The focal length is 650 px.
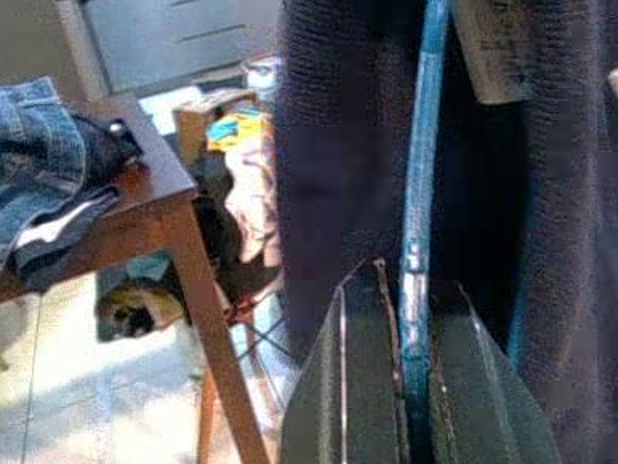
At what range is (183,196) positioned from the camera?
0.83 metres

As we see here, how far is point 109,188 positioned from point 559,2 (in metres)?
0.81

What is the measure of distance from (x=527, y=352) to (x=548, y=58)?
4.6cm

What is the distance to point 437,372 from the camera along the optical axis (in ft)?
0.26

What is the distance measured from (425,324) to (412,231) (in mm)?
15

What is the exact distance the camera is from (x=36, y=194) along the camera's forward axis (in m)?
0.82

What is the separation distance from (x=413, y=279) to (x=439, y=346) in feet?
0.03

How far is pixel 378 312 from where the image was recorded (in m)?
0.09

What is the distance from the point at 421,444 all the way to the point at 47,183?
839 mm

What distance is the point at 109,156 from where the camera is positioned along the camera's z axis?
89.1cm

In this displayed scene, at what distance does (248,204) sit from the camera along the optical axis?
1001mm

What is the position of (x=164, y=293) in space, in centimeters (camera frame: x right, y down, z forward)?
(-22.9, 9.6, 104.6)

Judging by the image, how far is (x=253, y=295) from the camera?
1019 mm

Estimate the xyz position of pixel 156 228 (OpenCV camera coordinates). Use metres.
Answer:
(-0.194, -0.006, 0.835)

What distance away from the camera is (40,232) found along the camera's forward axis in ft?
2.53

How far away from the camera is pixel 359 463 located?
0.07 m

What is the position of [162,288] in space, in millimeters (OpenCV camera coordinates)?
(-231, 88, 1042)

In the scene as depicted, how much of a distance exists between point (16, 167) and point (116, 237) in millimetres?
156
